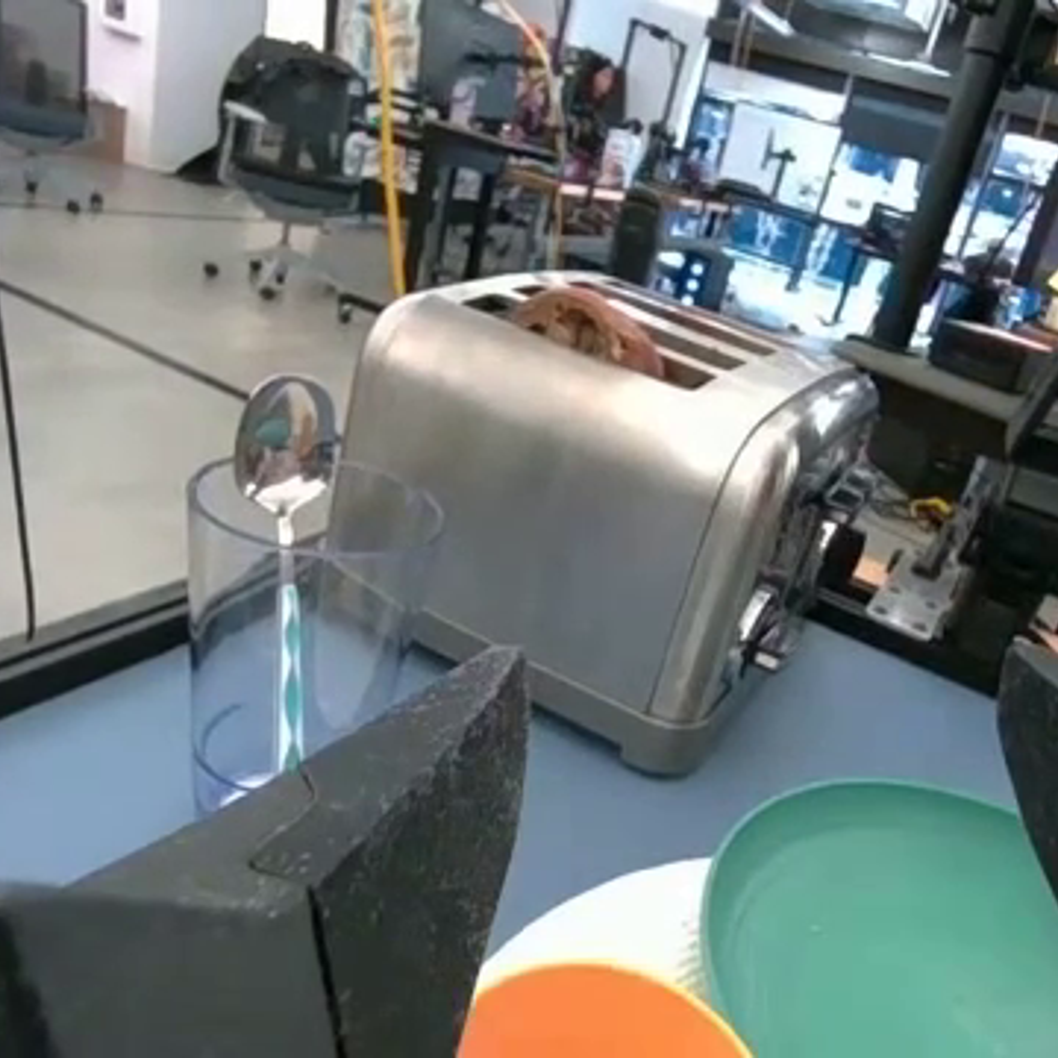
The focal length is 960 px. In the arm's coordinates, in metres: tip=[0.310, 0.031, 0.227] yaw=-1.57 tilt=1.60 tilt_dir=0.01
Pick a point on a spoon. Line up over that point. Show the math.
Spoon: at (283, 442)
Where the gripper would land: below the image
Gap right in the image: about -0.139 m
Gap up in the image: about 0.234 m
Image right, in the arm's axes = (cos(yaw), sin(yaw)) = (cos(-1.57), sin(-1.57)) = (0.001, -1.000)
Image up, in the arm's axes = (-sin(yaw), cos(yaw)) = (1.000, 0.001)
Move = gap right * image right + gap up * image up = -0.139 * (0.001, -1.000) + 0.234 * (1.000, 0.001) = (0.234, 0.139) m
Goal = tip + move = (0.310, 0.031) + (0.234, 0.139) = (0.544, 0.170) m
Distance to move = sqrt(0.234^2 + 0.139^2) = 0.272 m
Already lined up (within 0.02 m)? 0.272 >= 0.02, so no
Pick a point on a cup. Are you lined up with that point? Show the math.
Cup: at (354, 571)
Where the gripper would land: below the image
Gap right in the image: about -0.097 m
Gap up in the image: about 0.199 m
Image right, in the arm's axes = (cos(yaw), sin(yaw)) = (cos(-1.57), sin(-1.57)) = (0.001, -1.000)
Image up, in the arm's axes = (-sin(yaw), cos(yaw)) = (1.000, 0.001)
Move = gap right * image right + gap up * image up = -0.097 * (0.001, -1.000) + 0.199 * (1.000, 0.001) = (0.199, 0.097) m
Goal = tip + move = (0.310, 0.031) + (0.199, 0.097) = (0.509, 0.128) m
Distance to move = sqrt(0.199^2 + 0.097^2) = 0.221 m
Lined up (within 0.02 m)? 0.221 >= 0.02, so no
